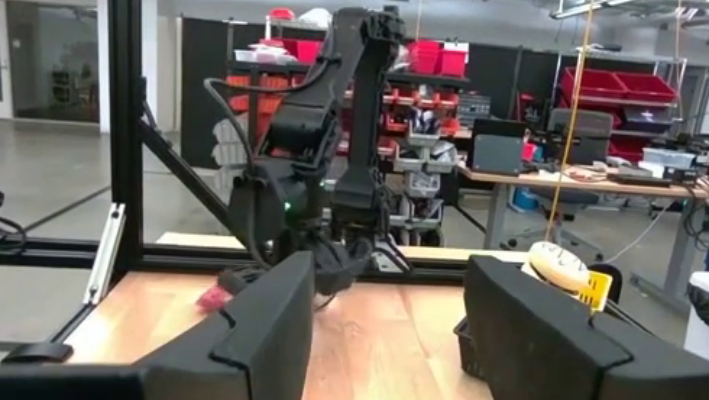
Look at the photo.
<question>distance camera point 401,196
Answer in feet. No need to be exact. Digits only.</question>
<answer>8</answer>
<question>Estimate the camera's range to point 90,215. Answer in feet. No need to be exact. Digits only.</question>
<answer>11</answer>
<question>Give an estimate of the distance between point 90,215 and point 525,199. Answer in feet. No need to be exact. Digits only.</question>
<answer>11</answer>
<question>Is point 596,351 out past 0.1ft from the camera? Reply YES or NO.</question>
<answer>YES.</answer>
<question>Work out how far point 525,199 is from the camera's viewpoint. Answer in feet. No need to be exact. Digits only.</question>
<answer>13</answer>
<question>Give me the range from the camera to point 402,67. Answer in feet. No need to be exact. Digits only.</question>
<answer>8</answer>
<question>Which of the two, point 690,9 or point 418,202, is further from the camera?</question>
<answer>point 690,9</answer>
